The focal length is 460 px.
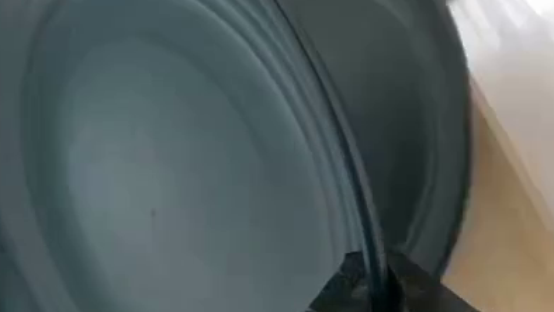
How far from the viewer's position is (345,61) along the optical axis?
15.6 centimetres

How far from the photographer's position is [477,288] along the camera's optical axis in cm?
15.6

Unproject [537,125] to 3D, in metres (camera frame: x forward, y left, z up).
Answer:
(0.265, -0.162, 0.020)

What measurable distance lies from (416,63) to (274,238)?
7.3 centimetres

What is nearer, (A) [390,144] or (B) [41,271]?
(A) [390,144]

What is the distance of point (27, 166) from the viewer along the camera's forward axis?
214 millimetres

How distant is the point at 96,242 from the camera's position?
200 mm

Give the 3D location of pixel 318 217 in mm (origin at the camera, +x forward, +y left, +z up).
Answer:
(126, -12, -17)

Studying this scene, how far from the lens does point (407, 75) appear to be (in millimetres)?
150

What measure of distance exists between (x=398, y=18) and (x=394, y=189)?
2.20 inches

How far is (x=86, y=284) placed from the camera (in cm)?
20.5

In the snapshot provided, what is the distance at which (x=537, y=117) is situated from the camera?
0.265 metres

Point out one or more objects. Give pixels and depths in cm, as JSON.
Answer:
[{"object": "charcoal plate", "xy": [416, 107], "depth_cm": 14.9}]

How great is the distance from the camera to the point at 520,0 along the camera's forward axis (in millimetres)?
274

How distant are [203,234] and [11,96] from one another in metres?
0.109

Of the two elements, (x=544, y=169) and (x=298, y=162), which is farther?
(x=544, y=169)

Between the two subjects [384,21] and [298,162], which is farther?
[384,21]

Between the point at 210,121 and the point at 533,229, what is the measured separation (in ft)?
0.372
